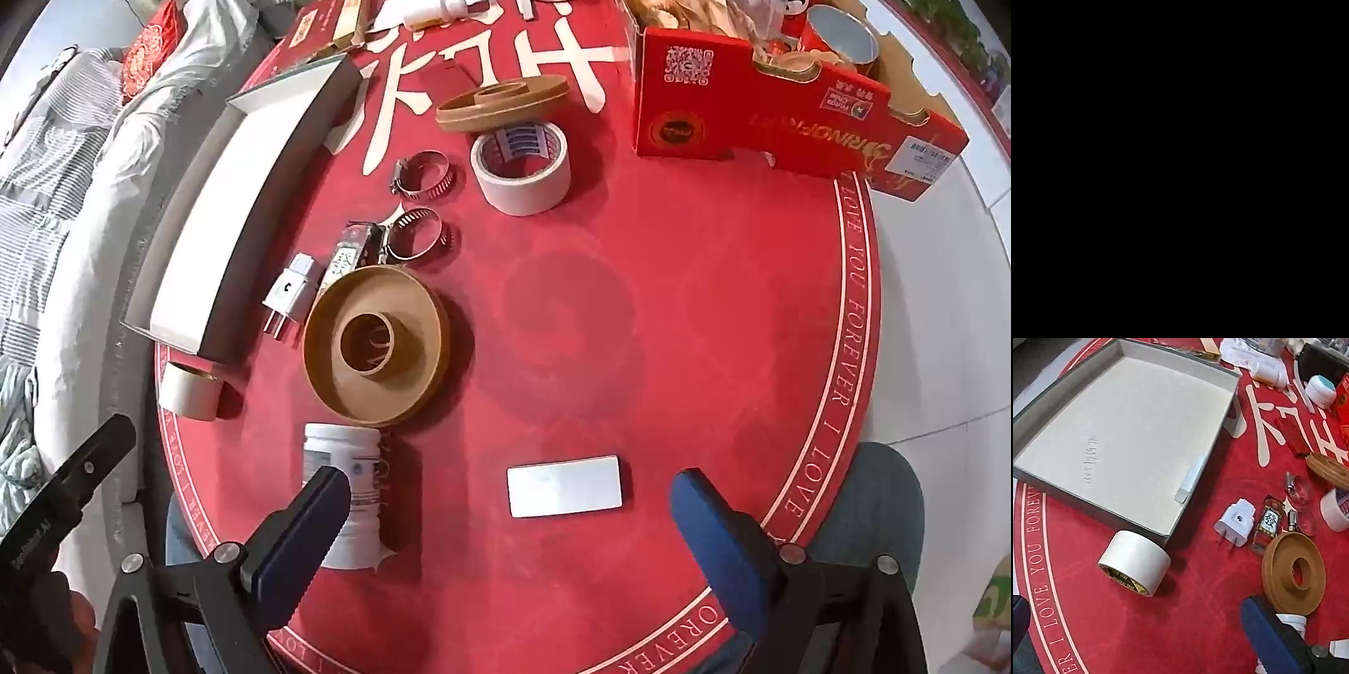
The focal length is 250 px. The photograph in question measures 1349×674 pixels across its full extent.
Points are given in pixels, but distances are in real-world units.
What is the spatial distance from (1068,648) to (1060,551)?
8.4cm

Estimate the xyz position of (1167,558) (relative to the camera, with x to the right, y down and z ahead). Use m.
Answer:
(-0.010, 0.037, 0.179)

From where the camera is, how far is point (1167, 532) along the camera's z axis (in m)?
0.225

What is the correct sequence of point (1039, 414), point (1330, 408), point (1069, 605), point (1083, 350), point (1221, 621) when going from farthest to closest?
point (1330, 408)
point (1083, 350)
point (1039, 414)
point (1221, 621)
point (1069, 605)

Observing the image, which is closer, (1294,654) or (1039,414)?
(1294,654)

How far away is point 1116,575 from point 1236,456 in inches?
7.71

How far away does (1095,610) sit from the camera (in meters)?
0.182

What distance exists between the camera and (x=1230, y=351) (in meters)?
0.433

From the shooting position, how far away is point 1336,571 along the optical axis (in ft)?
0.821

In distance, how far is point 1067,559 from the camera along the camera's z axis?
0.196 m

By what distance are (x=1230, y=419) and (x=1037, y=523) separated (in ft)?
0.887

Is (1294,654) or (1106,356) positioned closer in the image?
(1294,654)

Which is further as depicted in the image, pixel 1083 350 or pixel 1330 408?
pixel 1330 408

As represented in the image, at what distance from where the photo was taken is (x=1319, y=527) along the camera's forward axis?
273mm

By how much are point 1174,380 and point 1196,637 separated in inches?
13.19

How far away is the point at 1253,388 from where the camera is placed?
0.386m

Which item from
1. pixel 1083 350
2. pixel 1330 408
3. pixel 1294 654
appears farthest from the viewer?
pixel 1330 408

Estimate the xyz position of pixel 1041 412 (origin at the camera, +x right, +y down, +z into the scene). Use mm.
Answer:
(-160, -117, 253)

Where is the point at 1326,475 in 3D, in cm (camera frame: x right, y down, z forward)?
(17.7, -3.9, 26.7)

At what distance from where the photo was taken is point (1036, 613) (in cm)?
16.8

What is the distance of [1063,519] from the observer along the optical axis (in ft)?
0.697

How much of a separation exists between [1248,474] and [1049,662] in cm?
27.4

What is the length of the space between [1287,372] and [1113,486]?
1.549ft
